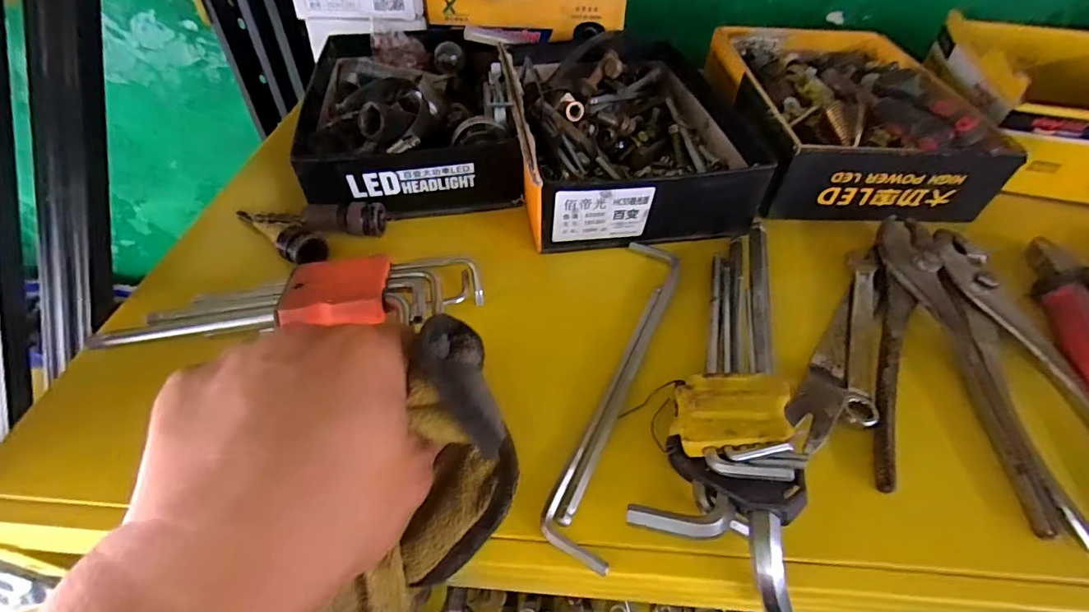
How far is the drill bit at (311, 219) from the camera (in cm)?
32.1
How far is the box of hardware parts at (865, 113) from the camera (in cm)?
39.1
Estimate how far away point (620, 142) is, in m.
0.345
